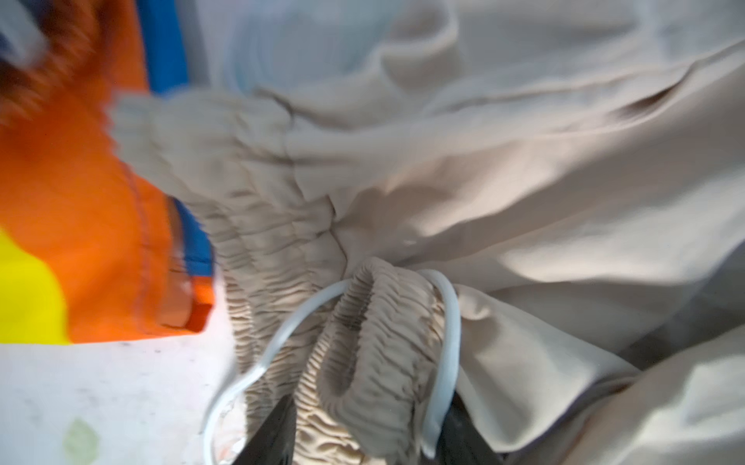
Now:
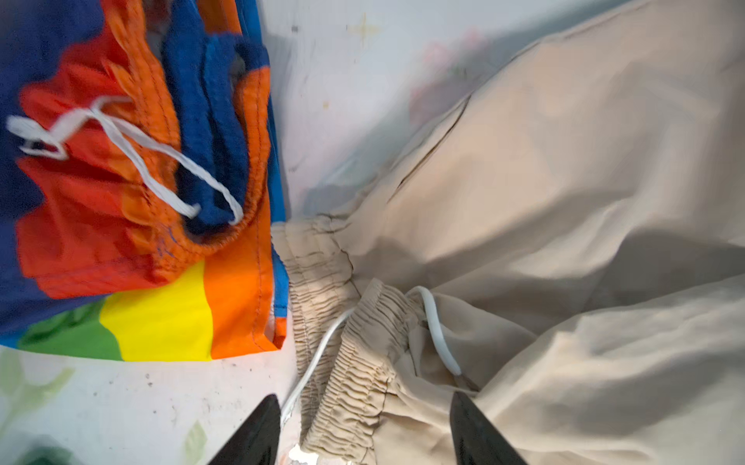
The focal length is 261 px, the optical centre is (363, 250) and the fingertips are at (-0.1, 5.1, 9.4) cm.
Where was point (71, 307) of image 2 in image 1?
out of view
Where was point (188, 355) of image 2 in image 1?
[26, 335]
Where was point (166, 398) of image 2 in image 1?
[11, 390]
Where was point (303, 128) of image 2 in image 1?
out of view
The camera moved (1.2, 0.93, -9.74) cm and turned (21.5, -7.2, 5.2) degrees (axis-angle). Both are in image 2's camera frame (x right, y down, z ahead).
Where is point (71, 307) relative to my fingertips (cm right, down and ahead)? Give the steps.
Same point in image 1: out of view, so can't triangulate
Estimated depth ≈ 17.4 cm
Right of the camera ≈ -19.5 cm
Down from the camera ≈ 3.5 cm
Offset = (right, down, depth) - fingertips = (-19.5, 3.5, 17.4) - (-0.1, 5.1, 9.4) = (-19.4, -1.6, 8.0) cm
Between the fingers? no
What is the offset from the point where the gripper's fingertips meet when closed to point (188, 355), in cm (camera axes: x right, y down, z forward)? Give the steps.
Same point in image 1: (26, 335)
Lens distortion: small
Without the rotation = (26, 335) rotated by (-21.5, 7.2, -5.2) degrees = (53, 474)
Parallax in x = 53 - 188 = -135 px
Pixels from centre = 53 - 363 = -310 px
Depth = (focal length · move right - pixels from centre · move ahead) / parallax = (261 · 1.2 - (-310) · (-9.74)) / (-135) = (313.2 - 3019.4) / (-135) = -2706.2 / (-135) = 20.0 cm
Right of the camera ≈ -13.4 cm
Down from the camera ≈ 7.5 cm
Offset = (right, down, depth) - fingertips = (-13.4, 7.5, 20.0) - (-0.1, 5.1, 9.4) = (-13.3, 2.4, 10.6) cm
Between the fingers? no
